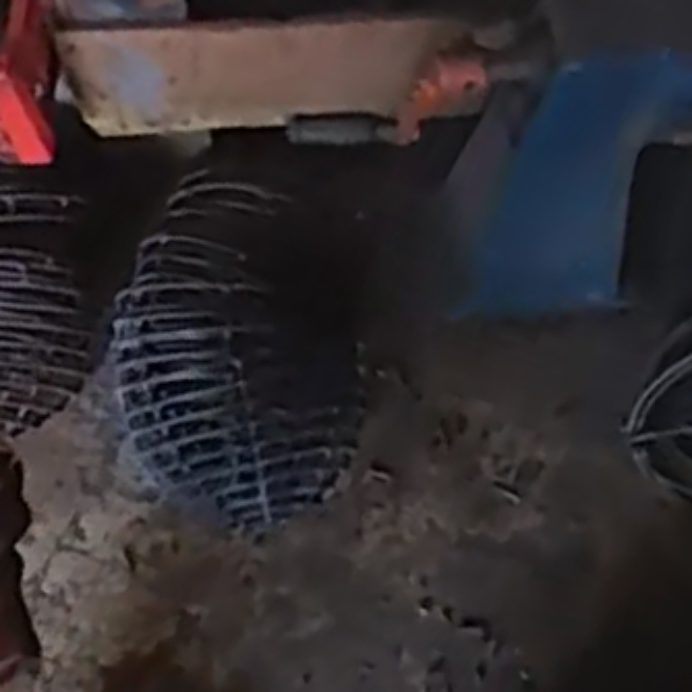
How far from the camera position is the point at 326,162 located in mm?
1299

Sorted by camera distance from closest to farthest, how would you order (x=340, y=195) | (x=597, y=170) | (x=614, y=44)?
(x=614, y=44), (x=597, y=170), (x=340, y=195)

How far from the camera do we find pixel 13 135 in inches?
46.87

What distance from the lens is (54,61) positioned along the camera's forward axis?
119.6cm

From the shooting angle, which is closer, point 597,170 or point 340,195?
point 597,170

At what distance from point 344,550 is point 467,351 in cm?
24.2

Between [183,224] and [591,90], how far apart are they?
462 millimetres

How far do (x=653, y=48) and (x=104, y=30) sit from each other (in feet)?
1.68

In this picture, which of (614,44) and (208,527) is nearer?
(614,44)

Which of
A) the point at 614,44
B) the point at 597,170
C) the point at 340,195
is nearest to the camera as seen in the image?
the point at 614,44

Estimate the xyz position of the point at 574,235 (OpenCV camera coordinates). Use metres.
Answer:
(0.242, -0.117, 1.290)

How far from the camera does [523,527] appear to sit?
4.185 ft

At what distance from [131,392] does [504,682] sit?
457 mm

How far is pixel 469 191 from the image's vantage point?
1.28 m

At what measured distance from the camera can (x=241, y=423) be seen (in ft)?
3.91

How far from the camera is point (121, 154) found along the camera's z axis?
4.345 ft

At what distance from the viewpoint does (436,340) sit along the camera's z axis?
1313mm

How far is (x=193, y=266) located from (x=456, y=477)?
350 mm

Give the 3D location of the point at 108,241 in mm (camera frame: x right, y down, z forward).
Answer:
(-246, -109, 1279)

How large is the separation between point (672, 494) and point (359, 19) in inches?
22.57

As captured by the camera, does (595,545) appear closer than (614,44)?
No

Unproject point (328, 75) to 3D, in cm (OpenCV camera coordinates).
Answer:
(-1.8, -28.0, 126.0)

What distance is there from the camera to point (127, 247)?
129.0 cm
